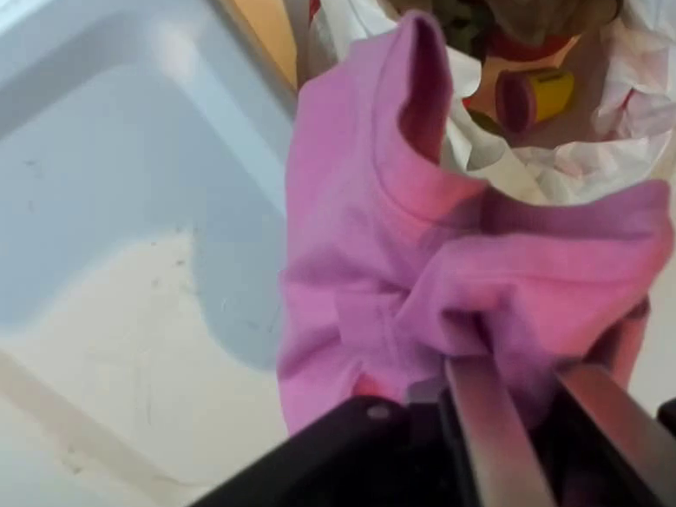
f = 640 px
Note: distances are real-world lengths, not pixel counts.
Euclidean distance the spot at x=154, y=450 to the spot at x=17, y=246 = 7.5 in.
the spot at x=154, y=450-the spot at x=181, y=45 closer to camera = The spot at x=181, y=45.
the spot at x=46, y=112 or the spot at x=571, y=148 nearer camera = The spot at x=46, y=112.
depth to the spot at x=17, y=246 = 14.4 in.
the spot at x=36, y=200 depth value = 14.2 in.
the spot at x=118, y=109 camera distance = 13.7 in.
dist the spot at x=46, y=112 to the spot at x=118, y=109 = 1.4 in.
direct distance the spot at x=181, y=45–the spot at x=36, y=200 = 4.6 in.
